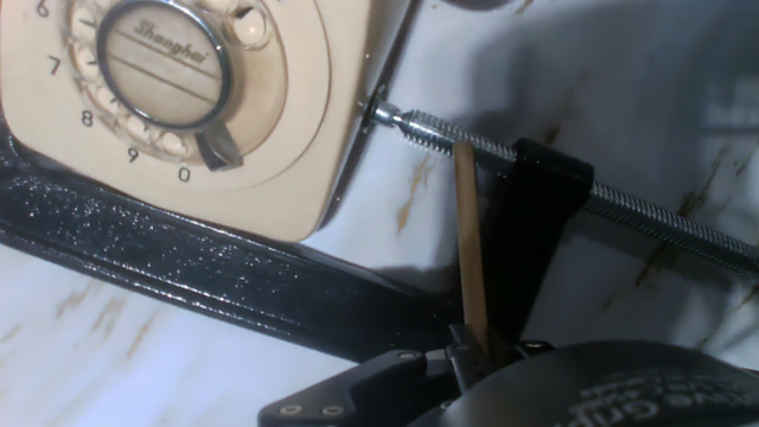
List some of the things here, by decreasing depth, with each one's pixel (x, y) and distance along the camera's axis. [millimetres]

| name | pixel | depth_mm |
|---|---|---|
| black metal clamp | [546, 186] | 258 |
| beige rotary telephone | [244, 115] | 198 |

